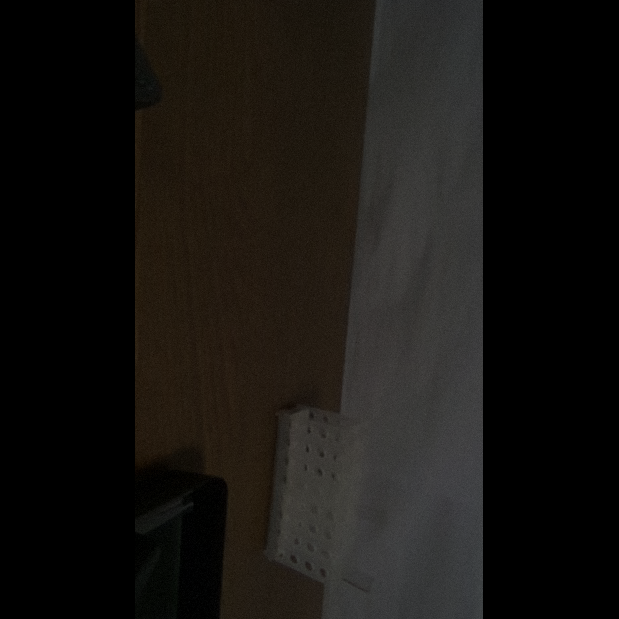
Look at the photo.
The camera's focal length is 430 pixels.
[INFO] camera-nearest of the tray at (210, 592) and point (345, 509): the tray at (210, 592)
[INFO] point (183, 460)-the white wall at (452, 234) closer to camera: point (183, 460)
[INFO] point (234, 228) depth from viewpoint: 39.2 cm
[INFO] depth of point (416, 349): 60.3 cm
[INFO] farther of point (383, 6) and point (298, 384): point (383, 6)
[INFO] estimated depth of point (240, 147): 38.7 cm
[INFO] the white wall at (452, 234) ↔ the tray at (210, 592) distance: 48.9 cm
